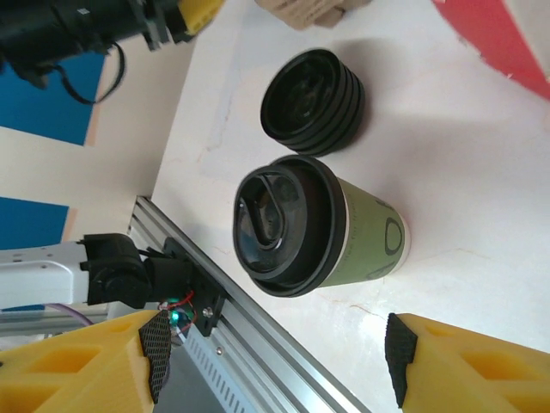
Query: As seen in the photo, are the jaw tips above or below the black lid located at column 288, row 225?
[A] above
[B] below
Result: [B] below
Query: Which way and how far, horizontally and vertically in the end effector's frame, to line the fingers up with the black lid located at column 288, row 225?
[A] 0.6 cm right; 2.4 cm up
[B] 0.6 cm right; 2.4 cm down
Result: [B] 0.6 cm right; 2.4 cm down
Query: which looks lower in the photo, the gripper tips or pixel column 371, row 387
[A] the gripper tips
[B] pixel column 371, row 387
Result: [B] pixel column 371, row 387
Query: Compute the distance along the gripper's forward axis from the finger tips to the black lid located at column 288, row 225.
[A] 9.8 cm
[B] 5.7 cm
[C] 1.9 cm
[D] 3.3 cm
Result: [A] 9.8 cm
